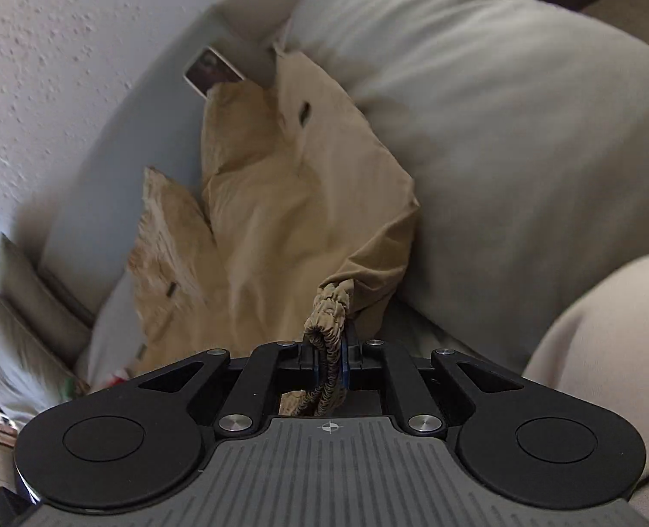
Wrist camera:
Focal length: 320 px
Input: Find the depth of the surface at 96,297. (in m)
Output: 0.805 m
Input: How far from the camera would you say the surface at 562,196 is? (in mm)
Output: 137 mm
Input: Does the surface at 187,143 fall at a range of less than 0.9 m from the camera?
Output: yes
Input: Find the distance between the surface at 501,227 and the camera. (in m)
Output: 0.169 m
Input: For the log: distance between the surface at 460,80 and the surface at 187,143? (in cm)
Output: 59.9 cm
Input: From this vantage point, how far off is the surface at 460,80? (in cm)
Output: 20.7 cm
